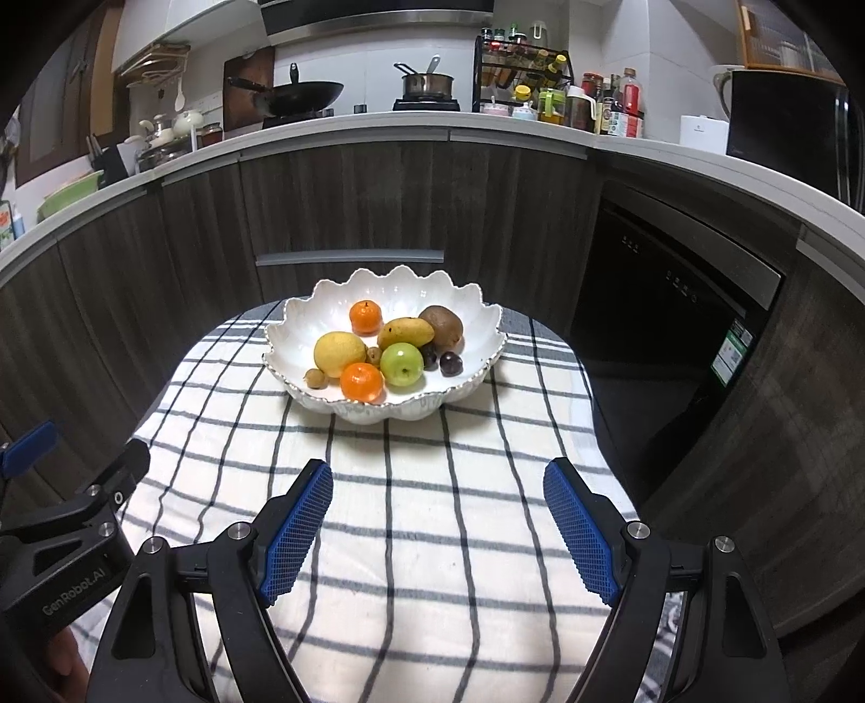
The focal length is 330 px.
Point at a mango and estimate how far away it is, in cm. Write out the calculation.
Location: (405, 332)
Opposite edges: (377, 335), (434, 330)
Apparent size = sqrt((434 - 377)^2 + (335 - 330)^2) = 57 px
Physical size ≈ 6.5 cm
Depth = focal length * physical size / apparent size = 330 * 6.5 / 57 = 37.6 cm
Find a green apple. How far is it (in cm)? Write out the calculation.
Location: (401, 364)
Opposite edges: (394, 343), (409, 388)
Apparent size = sqrt((409 - 394)^2 + (388 - 343)^2) = 47 px
Physical size ≈ 5.1 cm
Depth = focal length * physical size / apparent size = 330 * 5.1 / 47 = 35.8 cm
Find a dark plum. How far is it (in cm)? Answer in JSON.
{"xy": [450, 363], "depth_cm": 37.7}
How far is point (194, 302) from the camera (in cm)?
95.2
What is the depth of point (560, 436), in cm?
33.0
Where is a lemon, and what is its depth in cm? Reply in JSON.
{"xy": [339, 353], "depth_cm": 34.8}
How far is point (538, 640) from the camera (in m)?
0.175
